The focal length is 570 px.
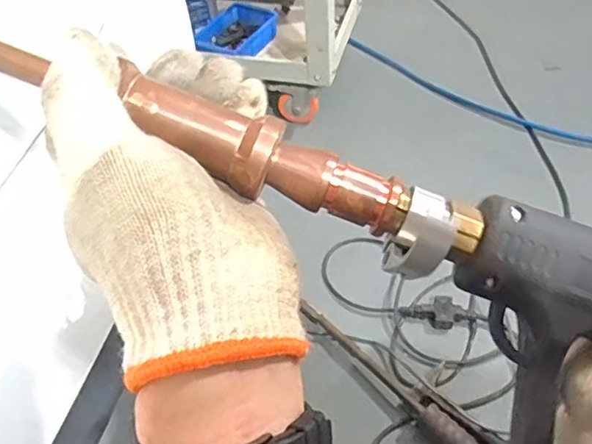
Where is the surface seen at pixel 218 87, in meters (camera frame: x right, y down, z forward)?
(-0.035, -0.061, 0.259)

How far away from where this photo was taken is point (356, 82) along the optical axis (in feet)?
4.69

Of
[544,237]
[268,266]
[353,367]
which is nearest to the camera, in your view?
[268,266]

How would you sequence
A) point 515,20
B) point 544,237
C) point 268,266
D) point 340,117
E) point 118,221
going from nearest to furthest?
point 118,221 → point 268,266 → point 544,237 → point 340,117 → point 515,20

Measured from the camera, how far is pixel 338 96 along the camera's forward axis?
144.1 centimetres

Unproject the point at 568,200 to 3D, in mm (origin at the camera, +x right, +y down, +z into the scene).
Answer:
(639, -51, 1337)

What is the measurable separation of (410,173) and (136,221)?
1.38 meters

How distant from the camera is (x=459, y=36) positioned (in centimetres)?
191.2

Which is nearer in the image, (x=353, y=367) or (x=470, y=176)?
(x=353, y=367)

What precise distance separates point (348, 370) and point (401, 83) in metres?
0.80

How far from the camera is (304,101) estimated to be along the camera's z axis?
1.45m

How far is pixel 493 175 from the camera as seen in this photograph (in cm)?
140.3

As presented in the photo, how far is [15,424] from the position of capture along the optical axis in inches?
14.05

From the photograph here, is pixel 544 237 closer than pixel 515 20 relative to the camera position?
Yes

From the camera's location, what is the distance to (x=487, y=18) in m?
1.73

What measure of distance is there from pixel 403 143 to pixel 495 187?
25.3 cm

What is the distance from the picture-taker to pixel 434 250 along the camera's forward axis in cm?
23.9

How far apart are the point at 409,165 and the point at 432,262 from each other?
1285mm

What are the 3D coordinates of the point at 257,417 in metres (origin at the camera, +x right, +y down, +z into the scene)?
(-0.013, 0.067, 0.196)

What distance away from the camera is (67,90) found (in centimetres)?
19.8

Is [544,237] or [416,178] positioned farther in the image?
[416,178]

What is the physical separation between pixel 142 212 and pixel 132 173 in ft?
0.04

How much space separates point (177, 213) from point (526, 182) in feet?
4.33
